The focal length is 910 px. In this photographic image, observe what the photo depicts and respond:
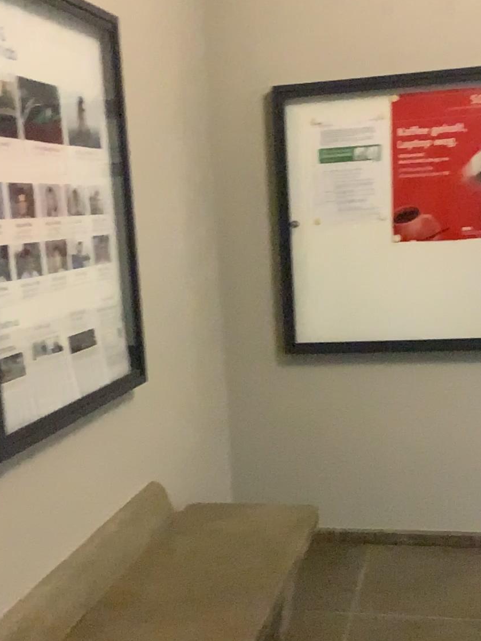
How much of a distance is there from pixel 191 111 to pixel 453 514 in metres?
2.04

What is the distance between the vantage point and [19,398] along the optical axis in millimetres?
2219

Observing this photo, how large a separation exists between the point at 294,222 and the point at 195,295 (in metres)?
0.56

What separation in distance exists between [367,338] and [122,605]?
1.84 metres

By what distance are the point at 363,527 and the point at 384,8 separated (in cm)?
221

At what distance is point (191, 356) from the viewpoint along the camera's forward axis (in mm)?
3635

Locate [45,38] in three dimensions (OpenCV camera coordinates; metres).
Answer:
(-0.50, -0.73, 2.40)

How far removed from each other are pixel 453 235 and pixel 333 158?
60cm

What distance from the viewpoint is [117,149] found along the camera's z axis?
9.33 ft

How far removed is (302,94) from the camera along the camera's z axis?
12.6 ft

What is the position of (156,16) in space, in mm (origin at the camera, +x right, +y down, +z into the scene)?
(-292, -1063, 3260)

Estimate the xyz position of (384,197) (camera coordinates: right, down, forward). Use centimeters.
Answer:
(60, -51, 382)

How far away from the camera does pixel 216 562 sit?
2.73 m

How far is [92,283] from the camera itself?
2656 millimetres

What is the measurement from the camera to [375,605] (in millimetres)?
3362

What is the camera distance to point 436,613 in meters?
3.26

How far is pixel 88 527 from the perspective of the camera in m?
2.59
